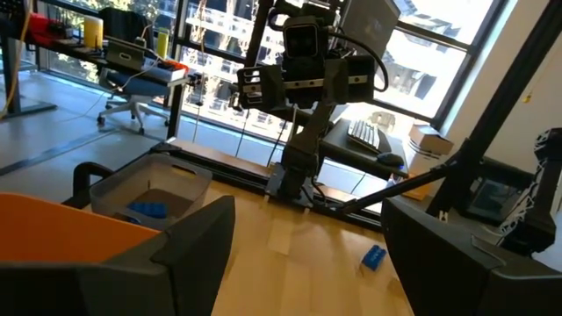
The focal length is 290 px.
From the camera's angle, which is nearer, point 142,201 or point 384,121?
point 142,201

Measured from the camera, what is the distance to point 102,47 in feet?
6.604

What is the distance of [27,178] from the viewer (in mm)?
1770

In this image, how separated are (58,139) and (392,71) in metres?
3.466

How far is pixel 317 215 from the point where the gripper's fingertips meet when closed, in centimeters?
64.4

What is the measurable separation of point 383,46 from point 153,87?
7.267ft

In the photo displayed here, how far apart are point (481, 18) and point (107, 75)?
13.155 ft

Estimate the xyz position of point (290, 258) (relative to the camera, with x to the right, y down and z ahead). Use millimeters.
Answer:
(13, 193, 561)

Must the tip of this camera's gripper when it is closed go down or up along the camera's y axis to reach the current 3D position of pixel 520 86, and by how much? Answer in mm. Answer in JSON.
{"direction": "up", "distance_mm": 173}

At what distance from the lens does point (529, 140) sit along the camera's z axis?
2.972 metres

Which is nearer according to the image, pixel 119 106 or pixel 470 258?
pixel 470 258

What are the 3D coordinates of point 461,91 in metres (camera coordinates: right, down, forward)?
(2.073, -0.806, 3.284)

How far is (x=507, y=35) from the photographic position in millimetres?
2791

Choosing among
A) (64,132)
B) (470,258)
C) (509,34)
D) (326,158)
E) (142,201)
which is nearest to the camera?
(470,258)

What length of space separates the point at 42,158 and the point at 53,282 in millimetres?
2584

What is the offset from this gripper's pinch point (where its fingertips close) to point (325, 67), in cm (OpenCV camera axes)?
(5.0, -15.5, 30.1)

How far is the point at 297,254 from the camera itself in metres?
0.575

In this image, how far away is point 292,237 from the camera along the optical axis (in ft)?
2.037

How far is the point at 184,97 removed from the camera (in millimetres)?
2378

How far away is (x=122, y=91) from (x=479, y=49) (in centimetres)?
385.4

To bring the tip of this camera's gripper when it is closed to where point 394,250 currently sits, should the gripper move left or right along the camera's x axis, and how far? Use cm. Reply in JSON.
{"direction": "right", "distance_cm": 2.7}

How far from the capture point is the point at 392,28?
1.287 m

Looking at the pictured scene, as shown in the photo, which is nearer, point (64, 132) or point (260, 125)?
point (64, 132)

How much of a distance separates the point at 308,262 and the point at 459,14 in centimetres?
370.1

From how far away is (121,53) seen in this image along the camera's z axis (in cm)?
183.2

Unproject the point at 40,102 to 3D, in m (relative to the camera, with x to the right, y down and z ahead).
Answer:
(-2.374, -0.572, 2.744)

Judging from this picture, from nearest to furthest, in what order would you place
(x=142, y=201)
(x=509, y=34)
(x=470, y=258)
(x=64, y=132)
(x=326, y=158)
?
(x=470, y=258) → (x=142, y=201) → (x=326, y=158) → (x=64, y=132) → (x=509, y=34)
